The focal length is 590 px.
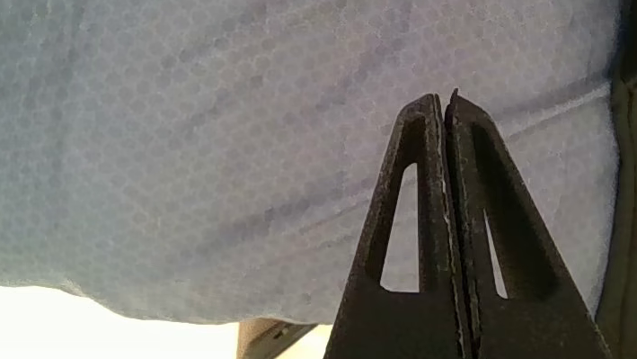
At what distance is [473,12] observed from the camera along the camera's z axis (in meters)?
0.261

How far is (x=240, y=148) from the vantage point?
0.272 metres

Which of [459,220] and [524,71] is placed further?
[524,71]

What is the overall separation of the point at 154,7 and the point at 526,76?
0.172m

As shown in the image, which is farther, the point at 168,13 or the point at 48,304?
the point at 48,304

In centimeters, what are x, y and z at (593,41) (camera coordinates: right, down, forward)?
(13.6, -6.8, 27.2)

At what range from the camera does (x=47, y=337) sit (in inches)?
36.66

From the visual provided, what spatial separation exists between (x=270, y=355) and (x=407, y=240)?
1.524ft

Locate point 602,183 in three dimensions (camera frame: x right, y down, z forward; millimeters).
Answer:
(150, 2, 294)

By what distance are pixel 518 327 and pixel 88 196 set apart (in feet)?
0.769

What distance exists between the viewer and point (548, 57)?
271 millimetres

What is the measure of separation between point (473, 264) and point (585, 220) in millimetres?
242

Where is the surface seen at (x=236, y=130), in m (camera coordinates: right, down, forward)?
(-0.036, -0.023, 0.268)

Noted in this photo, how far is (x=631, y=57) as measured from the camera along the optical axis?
0.261 meters

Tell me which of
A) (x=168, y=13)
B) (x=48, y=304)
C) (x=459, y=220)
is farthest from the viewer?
(x=48, y=304)

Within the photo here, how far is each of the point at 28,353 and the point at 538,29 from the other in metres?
0.910

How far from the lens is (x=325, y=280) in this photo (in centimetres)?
31.3

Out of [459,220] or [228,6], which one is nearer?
[459,220]

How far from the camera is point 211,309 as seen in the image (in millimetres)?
335

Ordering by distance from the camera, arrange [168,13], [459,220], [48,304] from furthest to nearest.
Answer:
[48,304], [168,13], [459,220]

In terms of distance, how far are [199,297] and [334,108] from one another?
0.421 feet

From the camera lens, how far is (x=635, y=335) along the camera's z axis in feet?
1.045

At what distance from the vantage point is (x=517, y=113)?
277 mm
